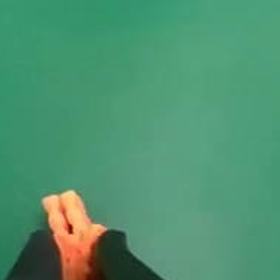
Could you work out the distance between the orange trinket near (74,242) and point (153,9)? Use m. About 0.077 m.
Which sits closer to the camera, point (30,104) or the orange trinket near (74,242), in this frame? The orange trinket near (74,242) is nearer.
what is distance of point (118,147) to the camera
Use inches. The camera is 4.9 in from point (118,147).
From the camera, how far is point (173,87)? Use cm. It's about 13.5 cm away.
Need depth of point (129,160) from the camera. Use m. Looks like 0.123 m.
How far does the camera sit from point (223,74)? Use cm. Roughly 14.0 cm from the viewpoint.
